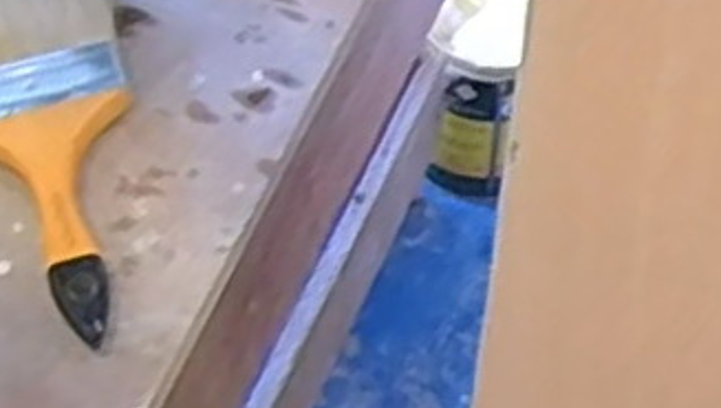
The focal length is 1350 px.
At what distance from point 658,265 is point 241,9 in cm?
50.1

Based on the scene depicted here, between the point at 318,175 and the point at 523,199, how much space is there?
0.63m

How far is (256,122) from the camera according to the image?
2.395 feet

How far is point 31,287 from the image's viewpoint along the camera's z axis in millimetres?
674

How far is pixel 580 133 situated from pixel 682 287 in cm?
5.5

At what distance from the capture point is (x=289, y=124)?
730 millimetres

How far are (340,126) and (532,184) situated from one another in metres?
0.65

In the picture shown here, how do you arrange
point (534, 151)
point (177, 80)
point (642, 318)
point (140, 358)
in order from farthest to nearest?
1. point (177, 80)
2. point (140, 358)
3. point (642, 318)
4. point (534, 151)

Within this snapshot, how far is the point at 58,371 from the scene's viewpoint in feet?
2.12

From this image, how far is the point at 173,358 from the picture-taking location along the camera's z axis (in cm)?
65.8

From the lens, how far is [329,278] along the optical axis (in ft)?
3.72

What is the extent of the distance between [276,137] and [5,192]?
0.14m

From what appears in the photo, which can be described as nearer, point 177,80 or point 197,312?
point 197,312

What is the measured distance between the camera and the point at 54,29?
29.30 inches

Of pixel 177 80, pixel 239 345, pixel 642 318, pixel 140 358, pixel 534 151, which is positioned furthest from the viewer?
pixel 239 345

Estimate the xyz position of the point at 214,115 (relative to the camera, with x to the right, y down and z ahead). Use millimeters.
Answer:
(-79, -48, 732)

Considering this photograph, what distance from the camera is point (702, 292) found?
12.15 inches

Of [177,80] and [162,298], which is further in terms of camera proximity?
[177,80]

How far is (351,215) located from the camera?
115.9cm

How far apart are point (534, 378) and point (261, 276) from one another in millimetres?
517

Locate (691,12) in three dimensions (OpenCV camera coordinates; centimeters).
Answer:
(5.8, -3.4, 23.5)

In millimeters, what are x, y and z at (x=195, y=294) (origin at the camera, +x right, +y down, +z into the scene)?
(-82, 45, 672)

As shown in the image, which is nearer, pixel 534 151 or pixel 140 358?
pixel 534 151
